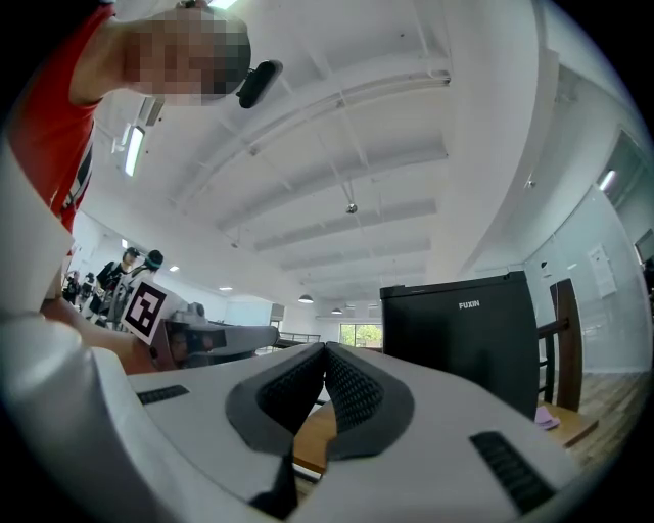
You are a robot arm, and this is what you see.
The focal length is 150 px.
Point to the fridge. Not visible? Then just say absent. (465, 332)
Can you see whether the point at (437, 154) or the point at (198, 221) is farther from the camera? the point at (198, 221)
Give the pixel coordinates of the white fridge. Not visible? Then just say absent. absent
